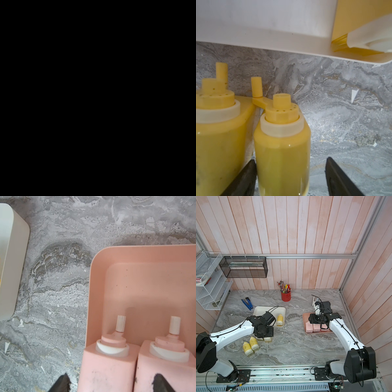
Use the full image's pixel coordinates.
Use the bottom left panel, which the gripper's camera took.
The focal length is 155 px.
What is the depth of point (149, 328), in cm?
21.0
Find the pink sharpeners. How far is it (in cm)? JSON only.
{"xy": [105, 380], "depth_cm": 14.2}
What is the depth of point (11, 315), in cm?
27.4
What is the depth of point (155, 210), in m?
0.22
